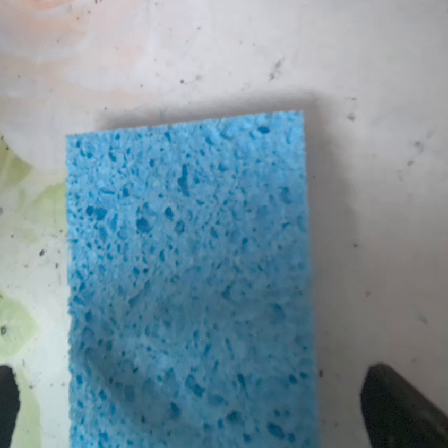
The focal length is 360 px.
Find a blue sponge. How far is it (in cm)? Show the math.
Location: (195, 392)
Edge pixels: (69, 306), (309, 296)
Span in the image = √((309 - 69)² + (306 - 296)²) = 240 px
Physical span ≈ 7.3 cm
Depth = focal length × physical span / span in the image = 360 × 7.3 / 240 = 10.9 cm
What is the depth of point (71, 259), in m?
0.12
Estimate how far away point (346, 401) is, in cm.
10.6
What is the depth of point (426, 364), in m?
0.10
